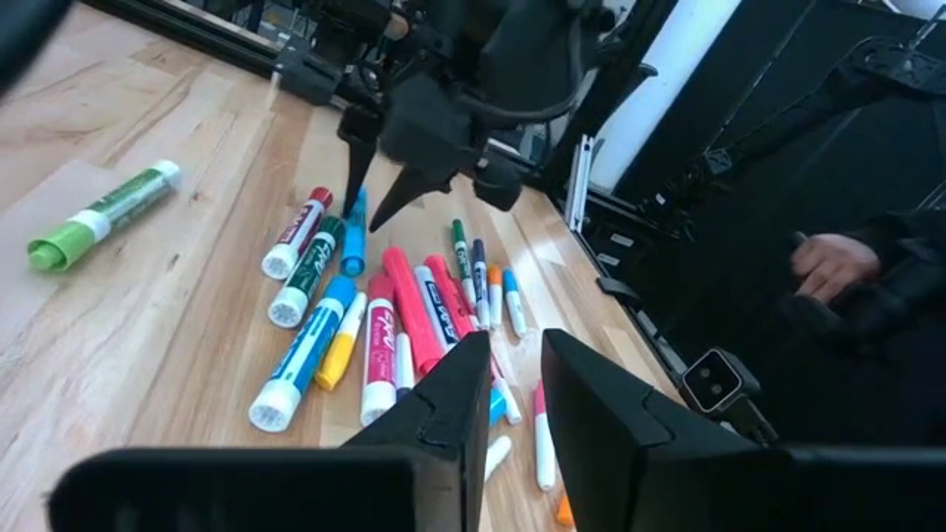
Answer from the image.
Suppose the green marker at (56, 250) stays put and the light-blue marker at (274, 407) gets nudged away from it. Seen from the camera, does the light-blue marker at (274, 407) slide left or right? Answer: Right
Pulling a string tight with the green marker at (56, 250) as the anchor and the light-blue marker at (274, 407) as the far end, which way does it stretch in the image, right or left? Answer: Right
